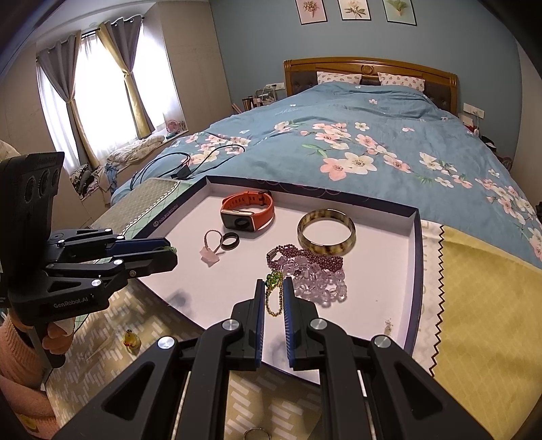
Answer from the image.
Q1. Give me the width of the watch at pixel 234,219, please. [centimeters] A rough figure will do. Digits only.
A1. 6

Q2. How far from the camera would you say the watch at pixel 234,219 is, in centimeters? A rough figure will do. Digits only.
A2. 23

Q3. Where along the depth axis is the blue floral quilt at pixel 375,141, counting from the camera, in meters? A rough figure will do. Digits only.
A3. 0.60

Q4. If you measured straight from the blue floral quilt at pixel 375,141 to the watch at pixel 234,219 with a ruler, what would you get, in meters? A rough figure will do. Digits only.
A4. 0.62

